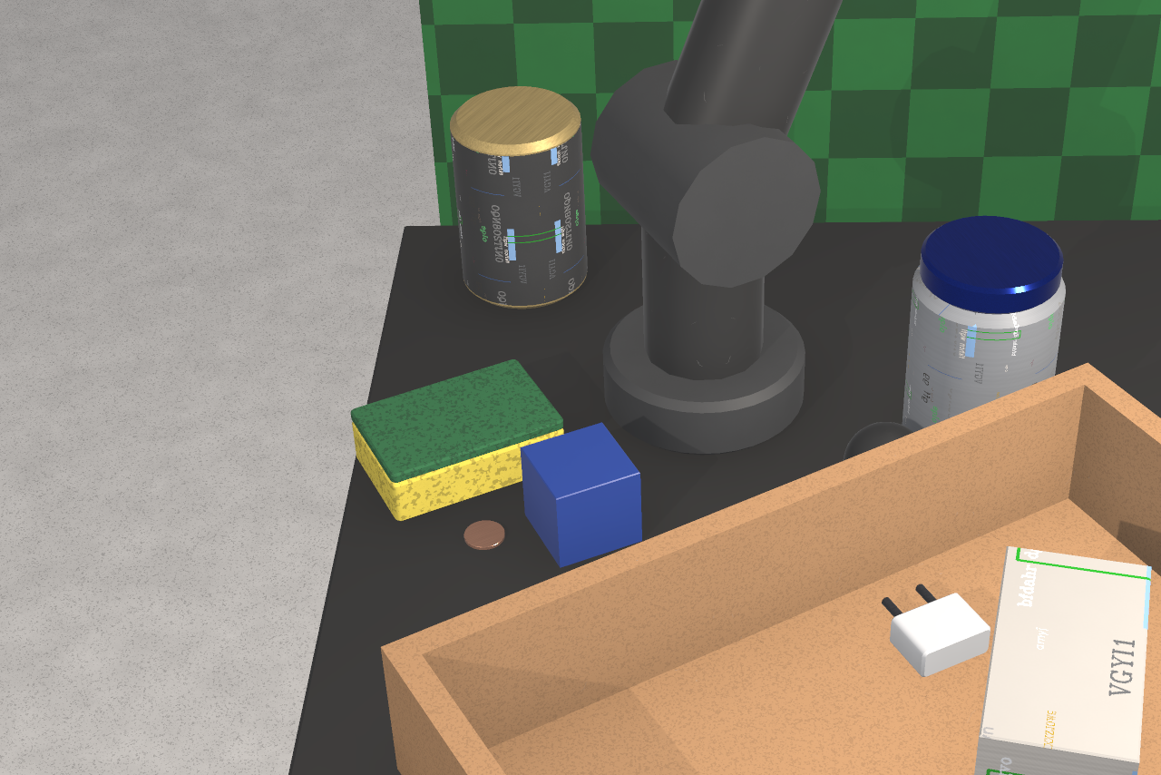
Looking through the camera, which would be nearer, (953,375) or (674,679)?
(674,679)

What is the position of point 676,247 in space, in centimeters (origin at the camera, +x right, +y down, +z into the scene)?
(4.6, -6.8, 97.0)

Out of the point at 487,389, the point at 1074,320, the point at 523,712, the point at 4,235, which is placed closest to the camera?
the point at 523,712

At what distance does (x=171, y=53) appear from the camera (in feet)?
10.968

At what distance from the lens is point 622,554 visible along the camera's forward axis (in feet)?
2.908

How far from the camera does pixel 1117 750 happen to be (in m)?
0.777

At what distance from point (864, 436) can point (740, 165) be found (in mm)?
152

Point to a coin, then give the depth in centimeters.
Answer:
(484, 534), 101.0 centimeters

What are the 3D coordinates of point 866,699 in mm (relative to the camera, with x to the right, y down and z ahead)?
(129, 141, 910)

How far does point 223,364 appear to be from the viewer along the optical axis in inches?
103.95

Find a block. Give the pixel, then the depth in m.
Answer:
(581, 494), 0.969 m

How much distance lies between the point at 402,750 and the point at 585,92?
26.41 inches

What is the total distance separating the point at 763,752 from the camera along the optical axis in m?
0.886

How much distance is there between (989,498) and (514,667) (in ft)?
0.854

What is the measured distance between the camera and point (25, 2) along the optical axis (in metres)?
3.519

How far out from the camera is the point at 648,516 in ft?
3.346

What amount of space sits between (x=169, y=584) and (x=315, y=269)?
650mm

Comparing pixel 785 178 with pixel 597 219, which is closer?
pixel 785 178

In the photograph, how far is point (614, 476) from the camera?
976mm
